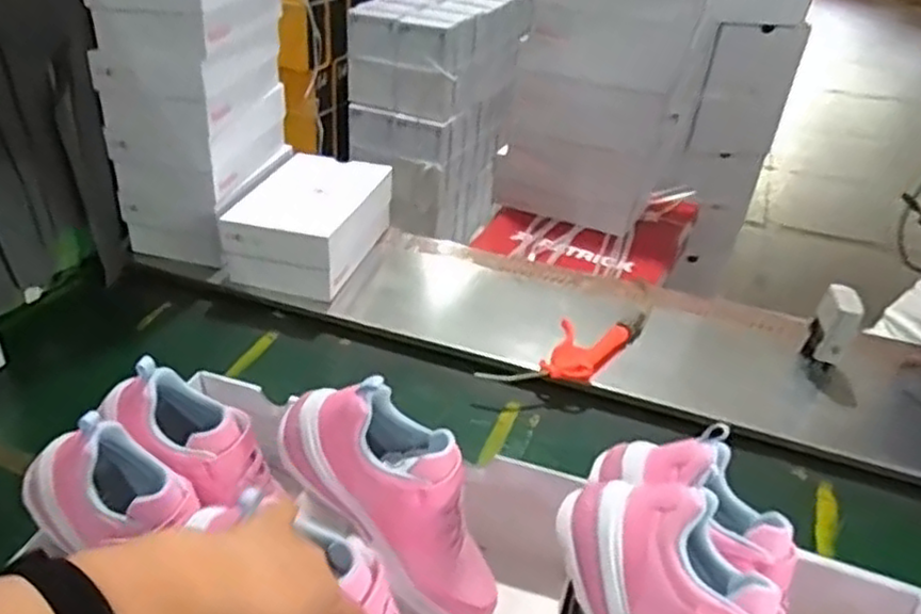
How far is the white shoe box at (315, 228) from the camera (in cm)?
114.2
